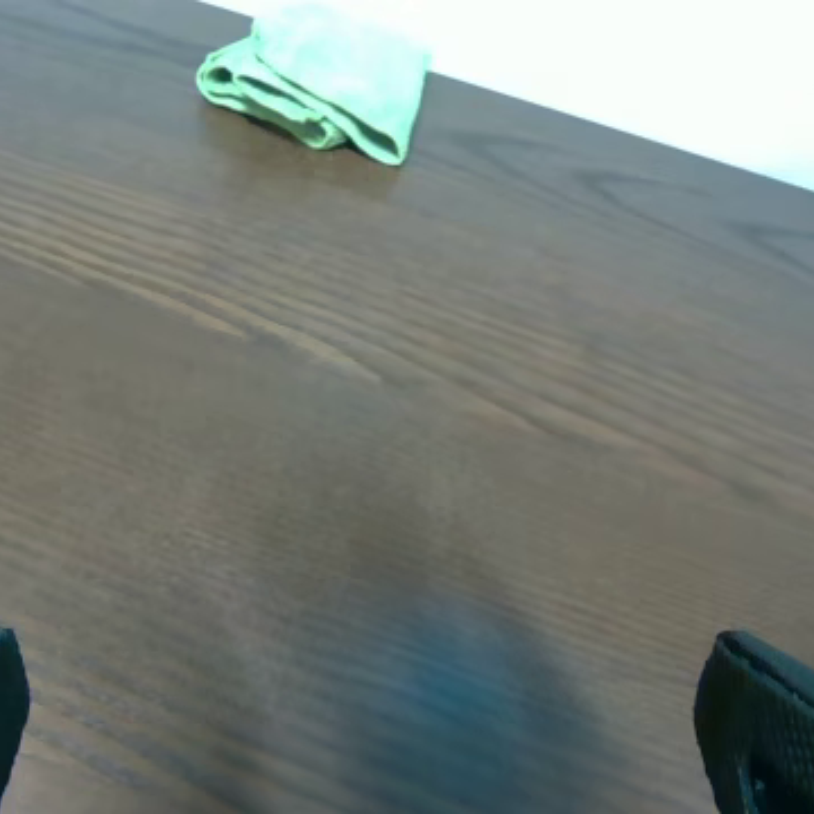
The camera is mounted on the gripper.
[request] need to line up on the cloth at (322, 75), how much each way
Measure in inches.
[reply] left 0.8 in and up 2.3 in
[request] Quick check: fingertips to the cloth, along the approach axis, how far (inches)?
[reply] about 16.0 in
